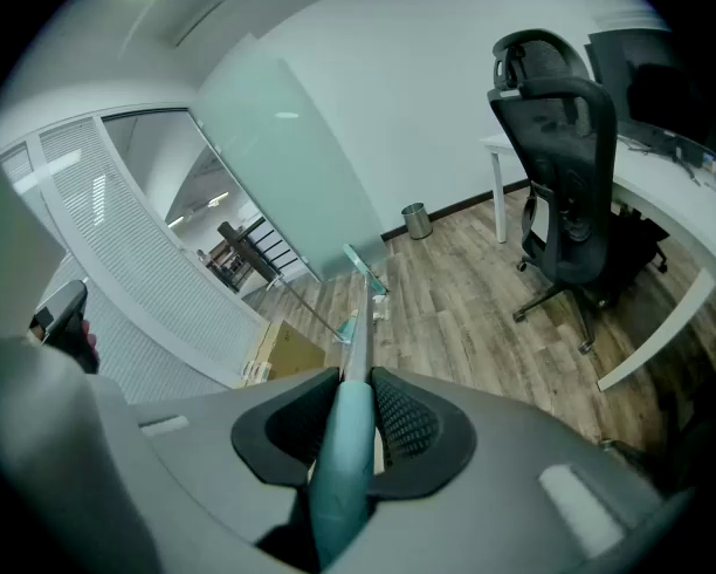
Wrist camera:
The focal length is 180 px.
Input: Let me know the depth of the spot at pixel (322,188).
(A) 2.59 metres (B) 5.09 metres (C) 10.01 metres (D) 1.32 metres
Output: (D) 1.32 metres
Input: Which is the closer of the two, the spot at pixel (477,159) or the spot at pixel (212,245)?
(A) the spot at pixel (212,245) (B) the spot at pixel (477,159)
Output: (B) the spot at pixel (477,159)
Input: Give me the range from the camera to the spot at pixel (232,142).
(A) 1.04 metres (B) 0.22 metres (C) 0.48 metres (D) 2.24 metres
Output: (A) 1.04 metres
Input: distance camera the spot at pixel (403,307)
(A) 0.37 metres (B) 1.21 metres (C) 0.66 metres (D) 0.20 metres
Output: (B) 1.21 metres
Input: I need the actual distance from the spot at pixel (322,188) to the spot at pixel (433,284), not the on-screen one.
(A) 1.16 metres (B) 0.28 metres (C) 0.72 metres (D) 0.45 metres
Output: (A) 1.16 metres
